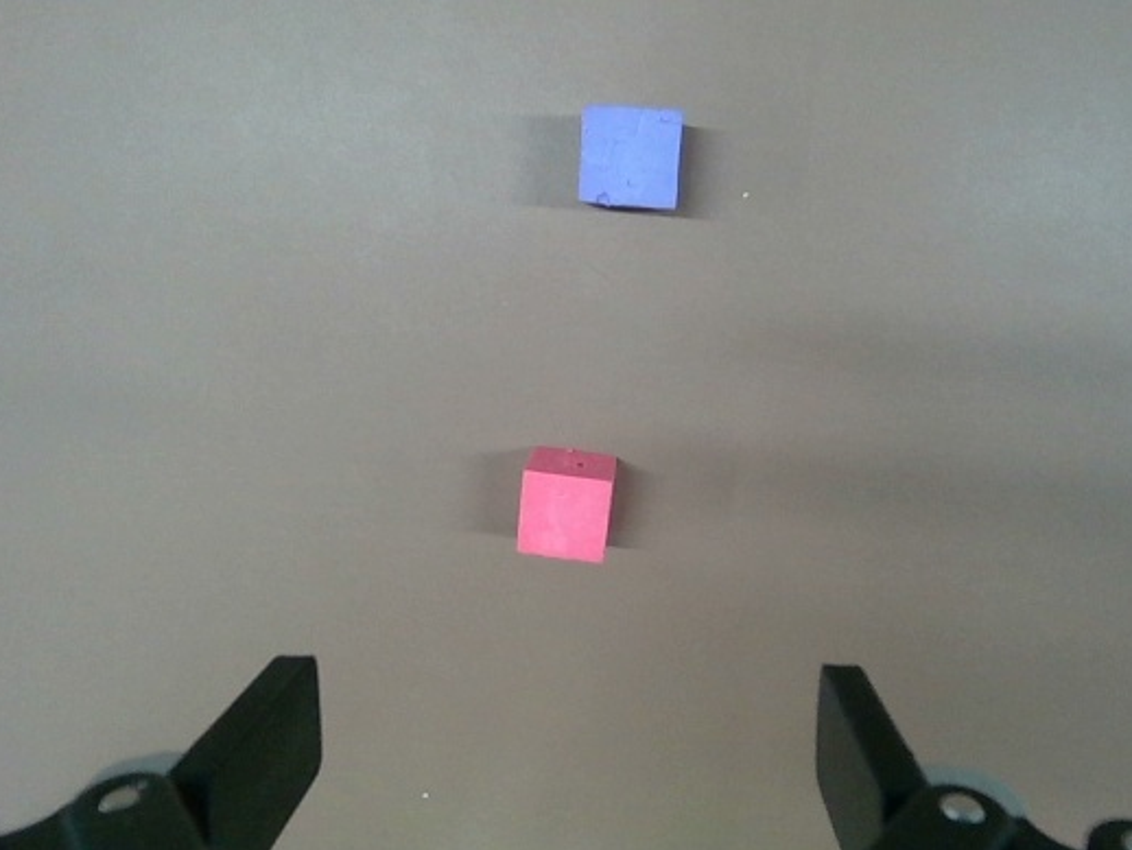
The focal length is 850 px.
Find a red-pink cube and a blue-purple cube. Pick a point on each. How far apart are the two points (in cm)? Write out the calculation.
Red-pink cube: at (564, 497), depth ≈ 56.9 cm
Blue-purple cube: at (628, 169), depth ≈ 52.3 cm
Offset across the image ≈ 21.2 cm
Depth offset = 56.9 − 52.3 = 4.6 cm
Total distance = √(offset across the image² + depth offset²) = √(21.2² + 4.6²) = 21.7 cm
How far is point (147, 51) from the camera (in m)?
0.57
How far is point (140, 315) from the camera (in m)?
0.61
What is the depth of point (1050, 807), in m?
0.67
